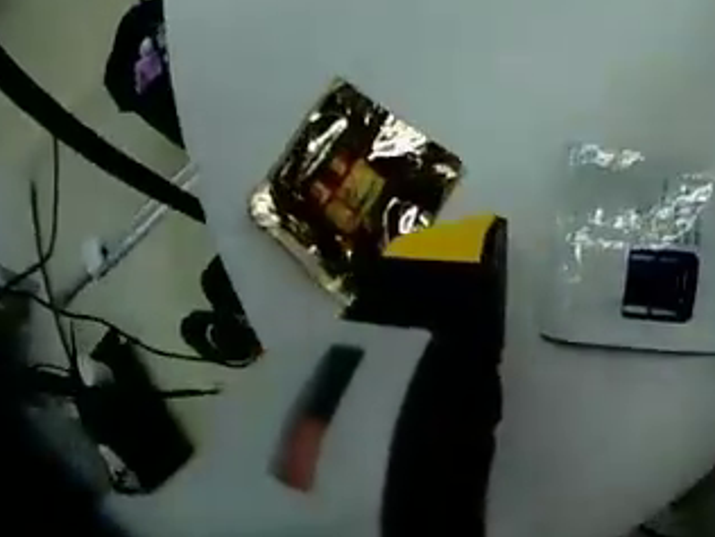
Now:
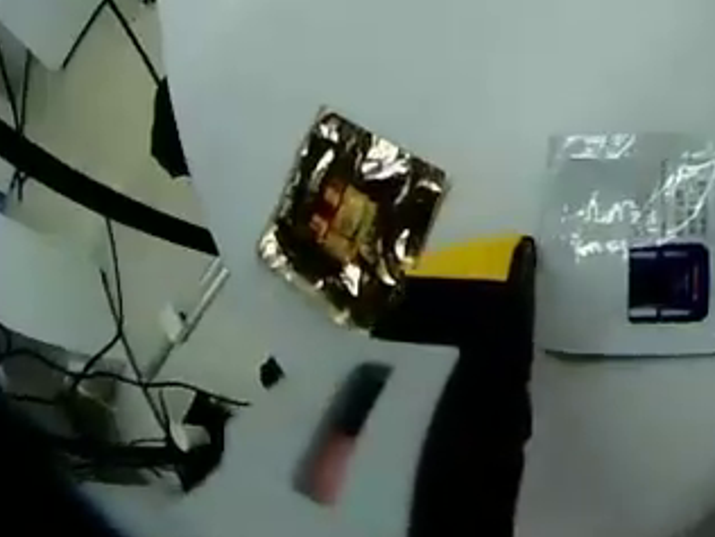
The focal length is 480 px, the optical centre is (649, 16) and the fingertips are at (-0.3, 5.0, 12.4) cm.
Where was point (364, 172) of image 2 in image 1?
[376, 147]
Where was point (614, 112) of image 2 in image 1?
[618, 128]
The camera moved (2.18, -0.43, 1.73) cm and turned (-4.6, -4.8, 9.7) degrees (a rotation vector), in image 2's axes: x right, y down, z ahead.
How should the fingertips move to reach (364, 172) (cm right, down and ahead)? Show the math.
Same point in image 1: (376, 147)
Lens distortion: too large to triangulate
Depth by eye ≈ 13.2 cm
Right of the camera ≈ -9.4 cm
Down from the camera ≈ 5.2 cm
Offset = (right, down, depth) − fingertips = (-9.4, 5.2, 13.2) − (-0.3, 5.0, 12.4) = (-9.1, 0.2, 0.8) cm
Between the fingers? no
